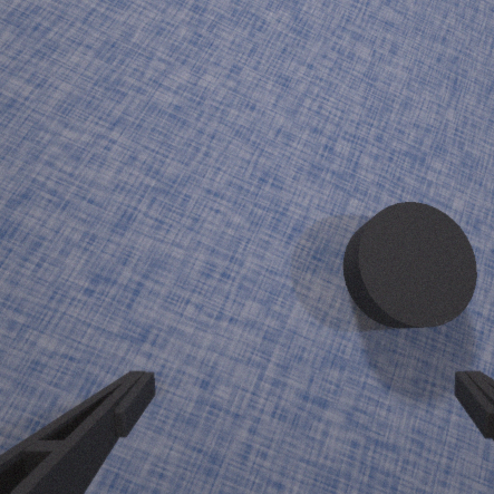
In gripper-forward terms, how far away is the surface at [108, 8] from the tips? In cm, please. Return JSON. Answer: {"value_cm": 11.2}
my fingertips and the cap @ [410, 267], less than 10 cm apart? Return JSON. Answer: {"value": true}
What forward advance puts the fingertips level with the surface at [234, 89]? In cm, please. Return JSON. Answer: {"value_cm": 10.7}
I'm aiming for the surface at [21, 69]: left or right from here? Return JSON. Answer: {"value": "left"}
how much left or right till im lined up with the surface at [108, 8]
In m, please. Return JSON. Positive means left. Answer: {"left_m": 0.100}
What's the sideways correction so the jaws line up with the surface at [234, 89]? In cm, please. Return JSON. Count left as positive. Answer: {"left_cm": 3.5}
